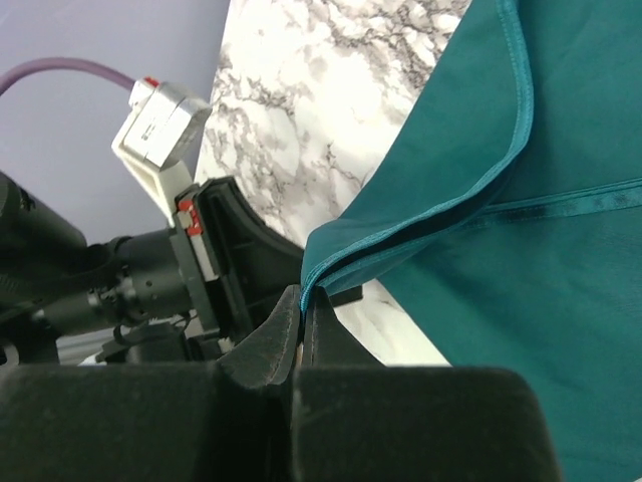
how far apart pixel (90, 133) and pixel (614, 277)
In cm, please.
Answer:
Looks like 56.5 centimetres.
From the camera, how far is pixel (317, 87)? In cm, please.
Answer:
It's about 35.2 centimetres away.
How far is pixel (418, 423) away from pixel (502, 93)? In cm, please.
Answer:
About 23.6 centimetres.
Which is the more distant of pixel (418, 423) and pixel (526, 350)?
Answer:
It would be pixel (526, 350).
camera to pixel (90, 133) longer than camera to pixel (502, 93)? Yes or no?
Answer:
yes
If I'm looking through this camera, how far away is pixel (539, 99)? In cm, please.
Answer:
It's 20.9 centimetres away.
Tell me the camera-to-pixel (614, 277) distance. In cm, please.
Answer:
The depth is 19.0 centimetres.
